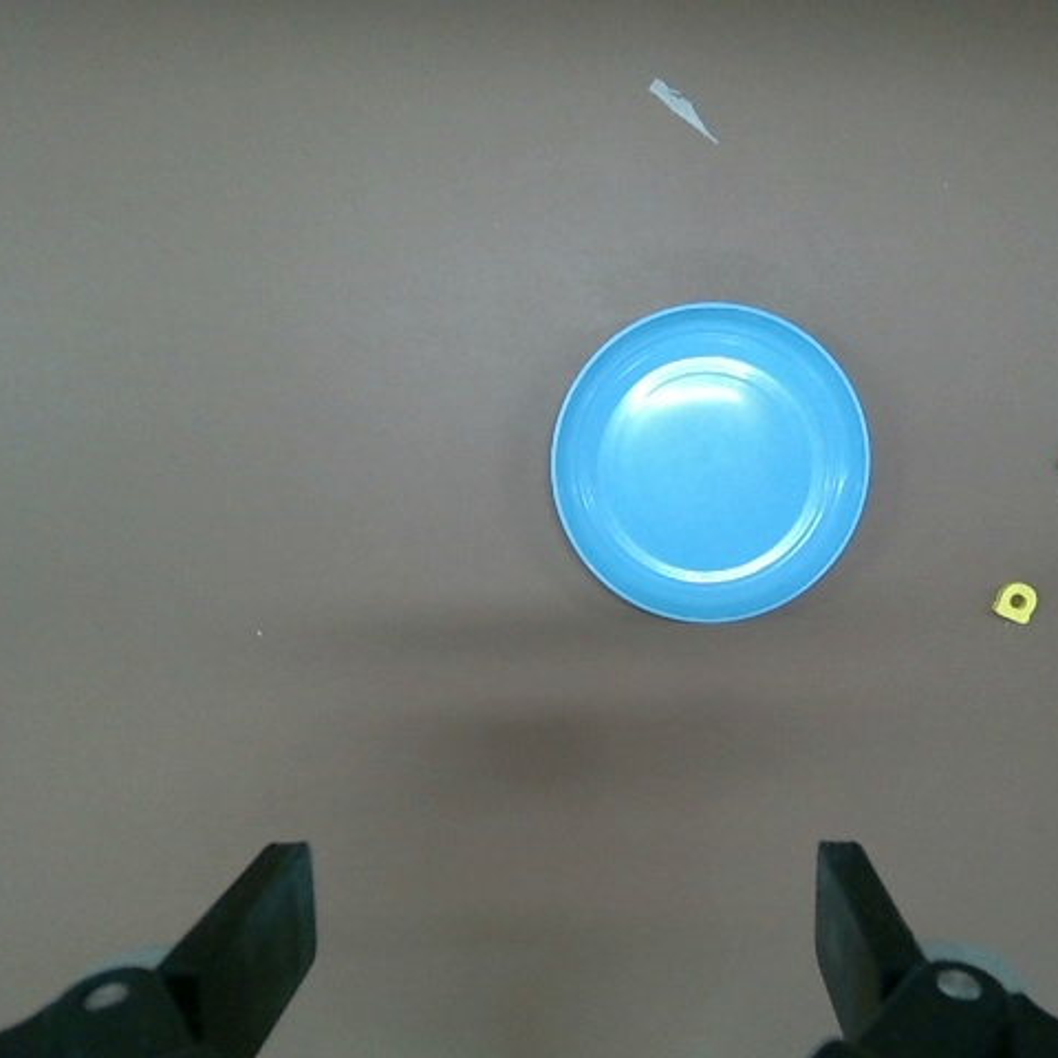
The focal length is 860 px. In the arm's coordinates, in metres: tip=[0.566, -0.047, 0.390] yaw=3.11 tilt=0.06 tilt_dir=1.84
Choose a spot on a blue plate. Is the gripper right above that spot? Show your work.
Blue plate: pixel (713, 463)
Where the gripper would land: (595, 551)
Error right in the picture: about 0.076 m
Error up in the picture: about 0.052 m
Picture right, in the arm's axes = (cos(yaw), sin(yaw)) = (cos(3.11), sin(3.11)) = (-1.000, 0.032)
Picture up, in the arm's axes = (-sin(yaw), cos(yaw)) = (-0.032, -1.000)
Move = error right * picture right + error up * picture up = 0.076 * (-1.000, 0.032) + 0.052 * (-0.032, -1.000) = (-0.078, -0.050) m
Goal = tip + move = (0.566, -0.047) + (-0.078, -0.050) = (0.488, -0.097) m
Length of the move = sqrt((-0.078)^2 + (-0.050)^2) = 0.093 m
Lined up (within 0.02 m)? 0.093 >= 0.02, so no
